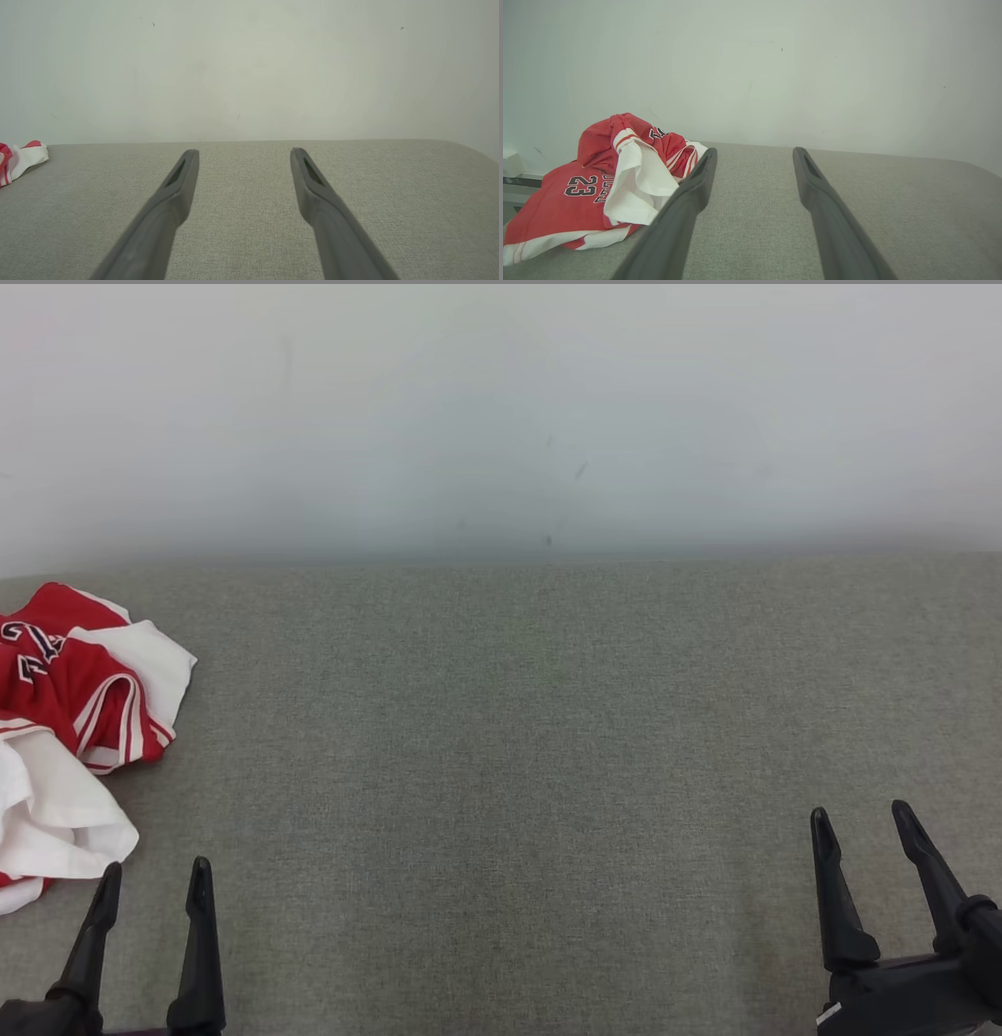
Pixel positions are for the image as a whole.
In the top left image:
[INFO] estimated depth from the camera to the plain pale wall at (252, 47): 22 in
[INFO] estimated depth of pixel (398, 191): 12 in
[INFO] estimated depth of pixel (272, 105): 24 in
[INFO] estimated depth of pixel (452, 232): 9 in
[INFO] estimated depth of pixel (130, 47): 24 in
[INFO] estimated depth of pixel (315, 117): 23 in
